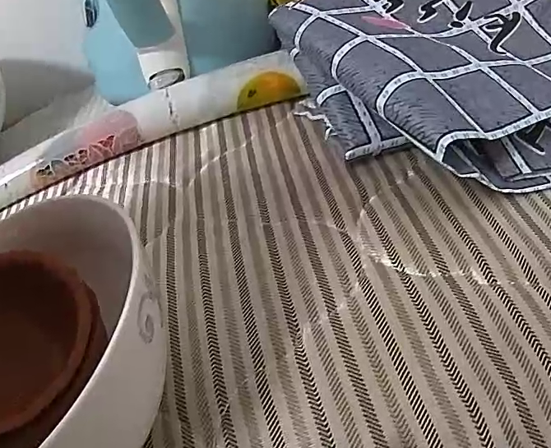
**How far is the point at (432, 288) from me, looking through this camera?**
0.189 m.

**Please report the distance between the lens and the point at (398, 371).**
0.165 m.

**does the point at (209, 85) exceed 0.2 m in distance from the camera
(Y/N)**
Y.

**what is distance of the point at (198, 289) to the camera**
0.217 m.

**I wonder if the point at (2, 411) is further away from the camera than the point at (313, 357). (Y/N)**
N.

